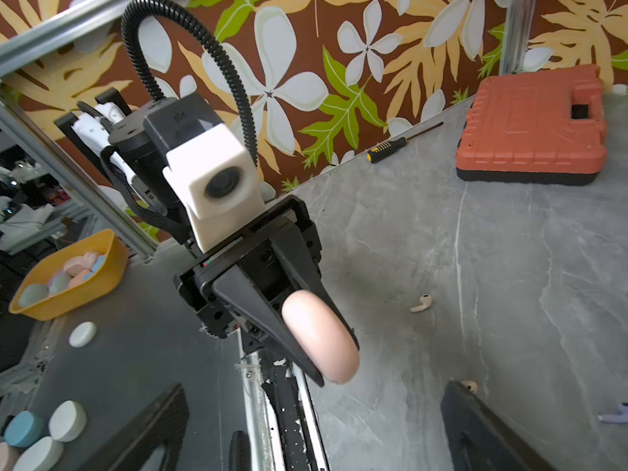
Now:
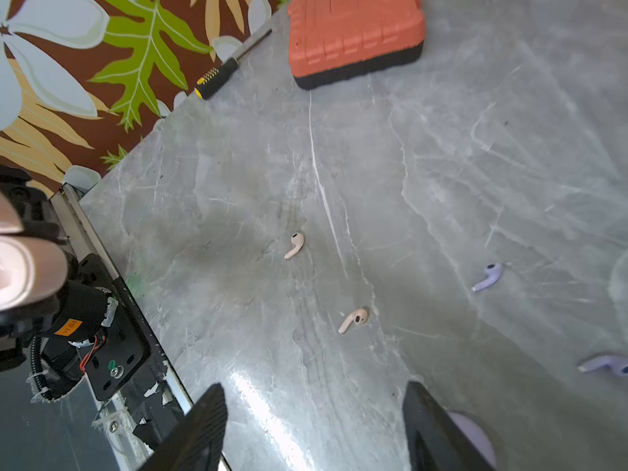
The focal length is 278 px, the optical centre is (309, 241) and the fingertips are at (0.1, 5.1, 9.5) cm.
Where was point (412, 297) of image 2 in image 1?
[527, 395]
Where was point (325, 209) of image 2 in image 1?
[457, 285]
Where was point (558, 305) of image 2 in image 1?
out of view
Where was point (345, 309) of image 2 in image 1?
[455, 375]
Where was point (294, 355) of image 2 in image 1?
[399, 392]
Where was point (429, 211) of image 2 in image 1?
[567, 327]
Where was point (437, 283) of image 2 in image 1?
[558, 394]
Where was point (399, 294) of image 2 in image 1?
[514, 387]
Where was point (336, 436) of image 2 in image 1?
out of view
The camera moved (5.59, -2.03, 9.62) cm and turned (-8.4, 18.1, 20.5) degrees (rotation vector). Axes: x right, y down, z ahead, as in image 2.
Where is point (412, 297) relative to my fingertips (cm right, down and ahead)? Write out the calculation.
Match in image 1: (527, 395)
Lens distortion: small, but non-square pixels can throw off triangulation
Depth ≈ 27.4 cm
Right of the camera ≈ 10.2 cm
Down from the camera ≈ 5.2 cm
From the fingertips = (right, down, depth) − fingertips = (10.2, 5.2, 27.4) − (0.1, 5.1, 9.5) = (10.1, 0.1, 17.9) cm
Between the fingers? no
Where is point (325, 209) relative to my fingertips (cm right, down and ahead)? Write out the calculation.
Match in image 1: (457, 285)
Lens distortion: small
Without the rotation = (457, 285) rotated by (8.4, -18.1, -20.5) degrees = (357, 208)
Shift in x = 357 − 325 = 32 px
Pixels from centre = 357 − 309 = 48 px
Depth = (focal length × move right − pixels from centre × move ahead) / shift = (278 × 5.59 − 48 × 9.62) / 32 = (1554.02 − 461.76) / 32 = 1092.26 / 32 = 34.1 cm
Right of the camera ≈ 2.0 cm
Down from the camera ≈ -3.6 cm
From the fingertips = (right, down, depth) − fingertips = (2.0, -3.6, 34.1) − (0.1, 5.1, 9.5) = (1.9, -8.7, 24.6) cm
Between the fingers? no
